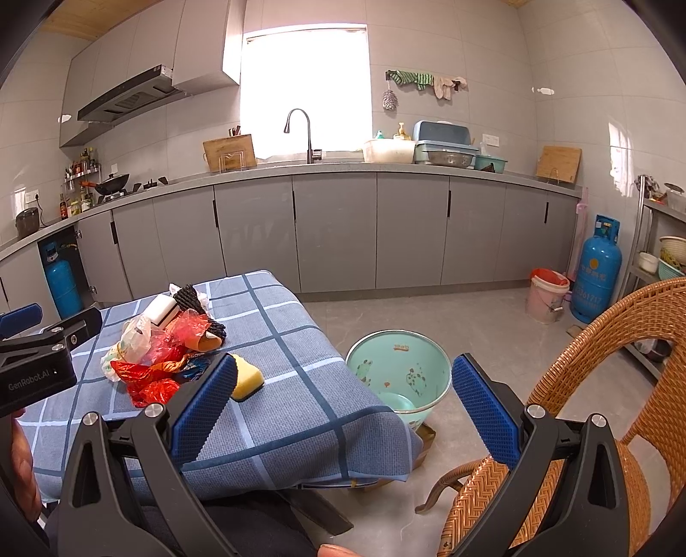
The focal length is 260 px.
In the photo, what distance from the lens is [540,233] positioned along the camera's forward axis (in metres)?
1.411

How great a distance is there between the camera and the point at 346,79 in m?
1.446

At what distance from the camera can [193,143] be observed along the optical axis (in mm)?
1532

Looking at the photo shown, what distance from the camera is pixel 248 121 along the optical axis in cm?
151.6

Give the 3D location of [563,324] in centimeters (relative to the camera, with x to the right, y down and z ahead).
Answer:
(131.3, 25.5, 115.9)

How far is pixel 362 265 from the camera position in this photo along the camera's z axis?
4.702ft

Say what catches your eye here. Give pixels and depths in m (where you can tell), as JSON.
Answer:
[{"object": "mint-green bin", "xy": [401, 373], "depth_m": 0.638}, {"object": "blue gas cylinder", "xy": [598, 272]}, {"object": "wicker chair", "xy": [572, 357]}, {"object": "pink bucket", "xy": [547, 296], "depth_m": 1.129}]

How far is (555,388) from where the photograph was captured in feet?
0.893

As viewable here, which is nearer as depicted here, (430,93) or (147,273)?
(147,273)

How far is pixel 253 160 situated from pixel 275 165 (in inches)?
6.16

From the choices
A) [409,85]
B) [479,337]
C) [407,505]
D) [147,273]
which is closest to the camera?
[407,505]

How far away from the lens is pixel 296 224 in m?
1.315

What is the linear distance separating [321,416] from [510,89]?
255.2 centimetres

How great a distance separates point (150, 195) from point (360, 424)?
156.7 cm

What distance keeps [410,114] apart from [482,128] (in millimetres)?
611

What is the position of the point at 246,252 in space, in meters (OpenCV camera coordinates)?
(-0.520, -0.158, 1.356)

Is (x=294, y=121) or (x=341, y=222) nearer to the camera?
(x=341, y=222)

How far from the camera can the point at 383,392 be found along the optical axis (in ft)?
2.213
